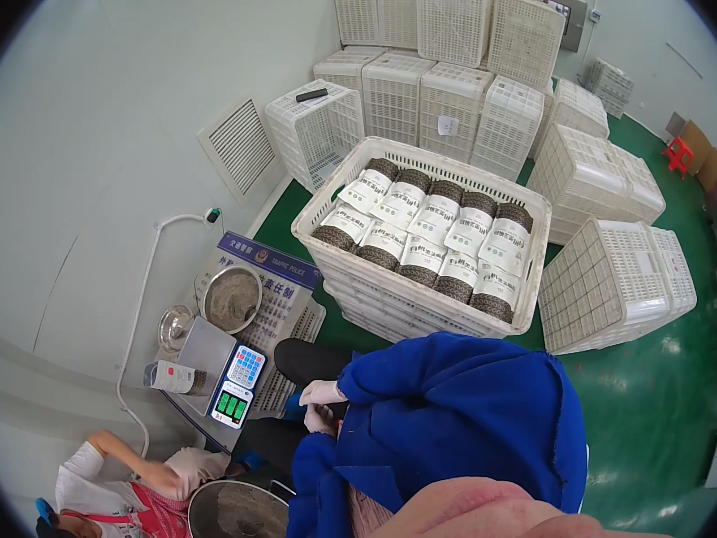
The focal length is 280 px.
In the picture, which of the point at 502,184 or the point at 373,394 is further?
the point at 502,184

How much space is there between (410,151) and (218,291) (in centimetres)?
83.3

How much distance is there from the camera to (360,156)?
0.801 m

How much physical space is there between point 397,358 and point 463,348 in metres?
0.175

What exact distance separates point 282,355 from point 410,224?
1.715 feet

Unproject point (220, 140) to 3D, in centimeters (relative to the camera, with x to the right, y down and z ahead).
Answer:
(-69.1, -64.2, 113.8)

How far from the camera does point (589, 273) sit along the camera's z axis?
77.0cm

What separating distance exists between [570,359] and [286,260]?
1.402 meters

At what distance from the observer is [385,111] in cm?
157.9

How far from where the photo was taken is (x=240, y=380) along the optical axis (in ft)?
2.592

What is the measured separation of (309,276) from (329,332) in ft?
1.169

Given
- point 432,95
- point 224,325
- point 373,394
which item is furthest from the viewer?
point 432,95

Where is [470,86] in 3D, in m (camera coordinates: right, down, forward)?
(0.605, -1.006, 1.177)

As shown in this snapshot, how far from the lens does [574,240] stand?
2.830 ft

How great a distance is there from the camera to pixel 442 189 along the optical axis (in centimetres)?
80.4

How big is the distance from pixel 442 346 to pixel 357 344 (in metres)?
0.934

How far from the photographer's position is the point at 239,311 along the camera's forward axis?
93.2 centimetres

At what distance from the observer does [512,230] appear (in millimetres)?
682

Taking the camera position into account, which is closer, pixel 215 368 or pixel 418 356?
pixel 418 356

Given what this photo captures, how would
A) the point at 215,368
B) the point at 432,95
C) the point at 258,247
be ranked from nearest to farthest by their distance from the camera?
the point at 215,368
the point at 258,247
the point at 432,95

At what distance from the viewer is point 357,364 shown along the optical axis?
55.3 centimetres

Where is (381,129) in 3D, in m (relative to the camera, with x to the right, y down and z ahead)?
(0.161, -0.982, 1.758)
